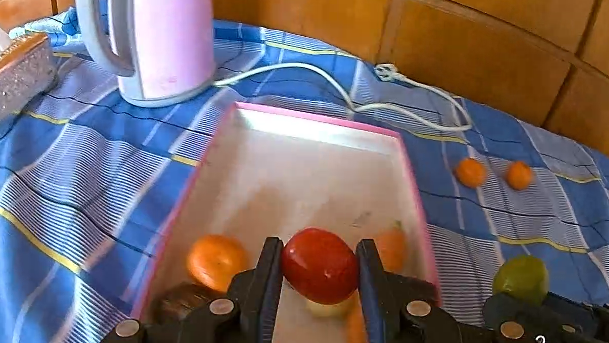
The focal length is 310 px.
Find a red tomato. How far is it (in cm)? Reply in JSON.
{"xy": [319, 263], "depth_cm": 10.6}
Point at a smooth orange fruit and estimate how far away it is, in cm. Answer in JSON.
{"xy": [217, 259], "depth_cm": 18.3}
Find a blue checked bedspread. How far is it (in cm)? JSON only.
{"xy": [83, 183], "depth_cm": 24.1}
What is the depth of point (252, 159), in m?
0.307
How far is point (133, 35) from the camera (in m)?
0.288
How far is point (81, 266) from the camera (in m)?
0.178
